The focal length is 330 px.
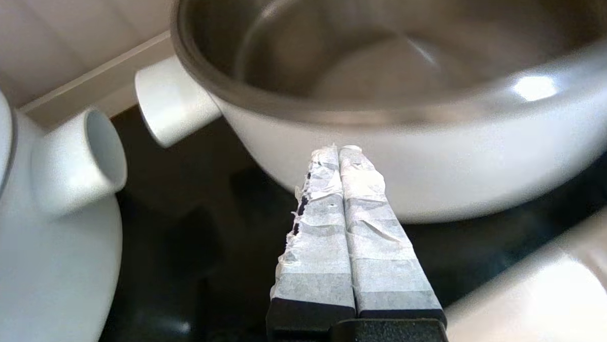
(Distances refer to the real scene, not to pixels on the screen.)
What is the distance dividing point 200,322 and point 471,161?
0.201 meters

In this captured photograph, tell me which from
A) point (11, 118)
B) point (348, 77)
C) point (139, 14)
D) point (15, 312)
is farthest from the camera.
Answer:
point (139, 14)

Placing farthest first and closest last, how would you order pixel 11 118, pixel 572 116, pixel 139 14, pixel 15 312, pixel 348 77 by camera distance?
1. pixel 139 14
2. pixel 348 77
3. pixel 11 118
4. pixel 15 312
5. pixel 572 116

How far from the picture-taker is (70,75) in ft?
1.379

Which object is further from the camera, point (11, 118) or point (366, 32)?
point (366, 32)

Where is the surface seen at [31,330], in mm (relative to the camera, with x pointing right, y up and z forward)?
(-159, -93, 192)

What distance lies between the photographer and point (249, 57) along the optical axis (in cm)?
31.8

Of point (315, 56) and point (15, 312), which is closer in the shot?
point (15, 312)

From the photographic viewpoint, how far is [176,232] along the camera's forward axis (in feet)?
0.901

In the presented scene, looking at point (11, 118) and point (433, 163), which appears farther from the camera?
point (11, 118)

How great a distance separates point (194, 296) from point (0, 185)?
134mm

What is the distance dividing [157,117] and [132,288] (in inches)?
5.41

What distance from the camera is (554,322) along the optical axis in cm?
17.3

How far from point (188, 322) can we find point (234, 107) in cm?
15.5

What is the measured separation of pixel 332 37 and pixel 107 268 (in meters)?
0.289

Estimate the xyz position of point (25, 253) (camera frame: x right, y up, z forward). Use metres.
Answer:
(-0.162, -0.048, 0.193)

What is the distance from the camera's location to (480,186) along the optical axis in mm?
180

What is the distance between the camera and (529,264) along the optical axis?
7.55 inches

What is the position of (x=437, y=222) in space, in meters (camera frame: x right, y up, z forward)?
(0.090, -0.035, 0.218)

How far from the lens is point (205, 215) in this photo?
27.7 cm

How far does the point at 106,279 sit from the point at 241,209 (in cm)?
11.1

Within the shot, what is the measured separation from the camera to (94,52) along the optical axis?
0.414 m

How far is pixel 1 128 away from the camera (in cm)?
22.2
